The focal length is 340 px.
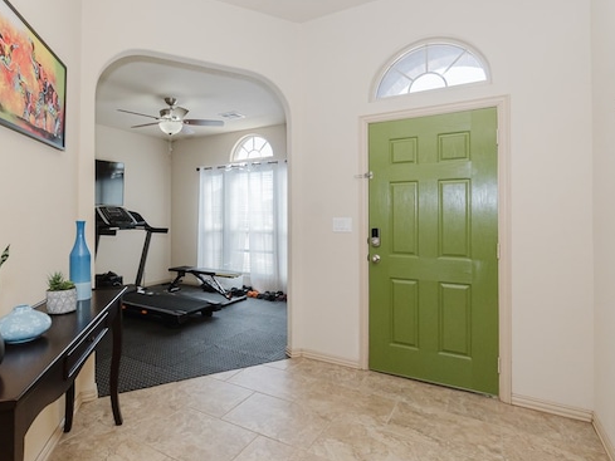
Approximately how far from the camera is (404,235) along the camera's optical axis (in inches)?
109

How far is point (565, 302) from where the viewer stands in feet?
7.59

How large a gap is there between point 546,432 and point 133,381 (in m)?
2.82

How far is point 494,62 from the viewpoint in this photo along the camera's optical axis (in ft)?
8.21

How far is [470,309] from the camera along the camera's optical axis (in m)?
2.57

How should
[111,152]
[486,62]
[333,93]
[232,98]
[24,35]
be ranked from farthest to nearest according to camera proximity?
[111,152] > [232,98] > [333,93] > [486,62] > [24,35]

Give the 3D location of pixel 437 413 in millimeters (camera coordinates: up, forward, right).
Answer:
(-1209, 2248, 840)

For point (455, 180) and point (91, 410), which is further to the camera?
point (455, 180)

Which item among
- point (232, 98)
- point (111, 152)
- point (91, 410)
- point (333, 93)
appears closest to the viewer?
point (91, 410)

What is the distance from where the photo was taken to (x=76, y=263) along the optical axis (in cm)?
168

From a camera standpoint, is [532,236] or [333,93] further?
[333,93]

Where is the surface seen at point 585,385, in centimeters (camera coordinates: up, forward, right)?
(-99, 226, 176)

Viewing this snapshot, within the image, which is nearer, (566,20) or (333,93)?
(566,20)

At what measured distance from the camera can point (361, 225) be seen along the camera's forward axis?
2897 mm

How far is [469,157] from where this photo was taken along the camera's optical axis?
2.57 metres

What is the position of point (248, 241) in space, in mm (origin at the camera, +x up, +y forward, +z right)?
(-212, 6068, -1104)

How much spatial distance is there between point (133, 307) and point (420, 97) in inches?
159

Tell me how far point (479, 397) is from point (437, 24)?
2777 millimetres

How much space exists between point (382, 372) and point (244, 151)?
185 inches

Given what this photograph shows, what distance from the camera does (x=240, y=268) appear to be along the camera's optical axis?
6.11m

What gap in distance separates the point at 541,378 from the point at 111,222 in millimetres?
4751

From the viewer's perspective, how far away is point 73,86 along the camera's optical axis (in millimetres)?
2088

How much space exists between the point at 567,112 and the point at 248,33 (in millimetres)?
2457
